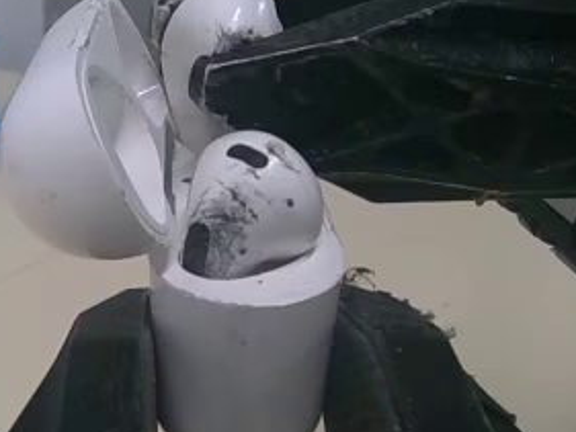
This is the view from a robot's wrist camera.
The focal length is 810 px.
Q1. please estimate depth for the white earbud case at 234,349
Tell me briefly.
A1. Approximately 3.0 inches.

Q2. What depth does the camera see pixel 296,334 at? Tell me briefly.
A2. Somewhere near 3.0 inches.

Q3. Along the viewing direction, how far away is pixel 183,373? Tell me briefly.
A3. 3.2 inches or so.

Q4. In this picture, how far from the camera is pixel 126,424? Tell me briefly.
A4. Roughly 2.6 inches from the viewpoint.

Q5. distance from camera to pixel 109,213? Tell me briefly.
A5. Estimated at 2.8 inches.

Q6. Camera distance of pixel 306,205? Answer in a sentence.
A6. The depth is 3.2 inches.

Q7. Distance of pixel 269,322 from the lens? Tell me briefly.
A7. Estimated at 3.0 inches.

